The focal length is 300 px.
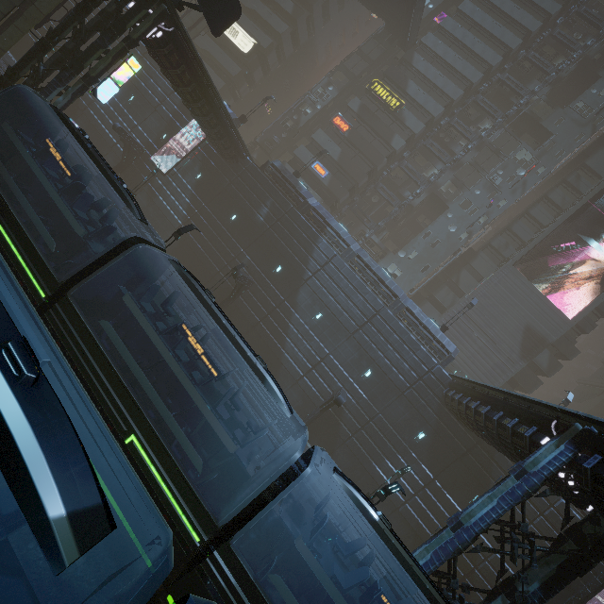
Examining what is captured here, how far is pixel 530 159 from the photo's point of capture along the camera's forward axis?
121 ft

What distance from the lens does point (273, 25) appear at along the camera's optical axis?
43594 millimetres

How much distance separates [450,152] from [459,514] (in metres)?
41.0

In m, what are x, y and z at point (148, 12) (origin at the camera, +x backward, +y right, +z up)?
(-16.61, -8.43, 15.91)

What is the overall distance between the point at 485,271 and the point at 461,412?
959 inches

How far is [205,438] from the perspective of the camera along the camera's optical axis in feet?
34.7

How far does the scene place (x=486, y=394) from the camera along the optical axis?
674 inches

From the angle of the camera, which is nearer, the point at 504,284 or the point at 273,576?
the point at 273,576

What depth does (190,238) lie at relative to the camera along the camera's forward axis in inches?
1111

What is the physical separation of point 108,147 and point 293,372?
29.7 metres

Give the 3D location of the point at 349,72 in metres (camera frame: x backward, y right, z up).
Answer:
(-40.28, 6.36, 30.65)

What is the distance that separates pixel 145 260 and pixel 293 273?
16951 mm

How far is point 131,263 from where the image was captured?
388 inches

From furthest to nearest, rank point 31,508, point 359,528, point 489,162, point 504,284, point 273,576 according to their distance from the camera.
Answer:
point 489,162
point 504,284
point 359,528
point 273,576
point 31,508

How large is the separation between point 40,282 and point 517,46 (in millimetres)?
52515

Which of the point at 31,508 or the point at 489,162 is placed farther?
the point at 489,162

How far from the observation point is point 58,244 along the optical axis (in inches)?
476

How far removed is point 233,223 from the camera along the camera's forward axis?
2798 cm

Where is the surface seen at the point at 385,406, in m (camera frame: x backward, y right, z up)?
(-23.97, 6.63, -8.28)

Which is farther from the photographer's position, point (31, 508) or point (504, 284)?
point (504, 284)

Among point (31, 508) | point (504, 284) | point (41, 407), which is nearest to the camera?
point (31, 508)

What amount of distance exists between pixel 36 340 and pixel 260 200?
2559 centimetres

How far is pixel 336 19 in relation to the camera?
156ft
